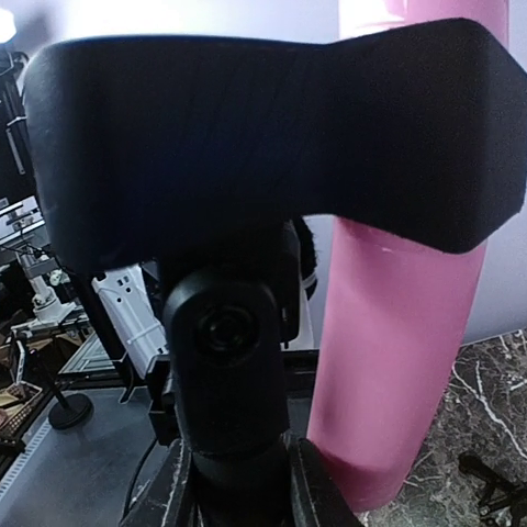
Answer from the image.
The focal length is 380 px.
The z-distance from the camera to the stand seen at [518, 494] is 248 mm.
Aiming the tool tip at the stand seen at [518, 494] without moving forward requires 272 mm to the right and 222 mm down.
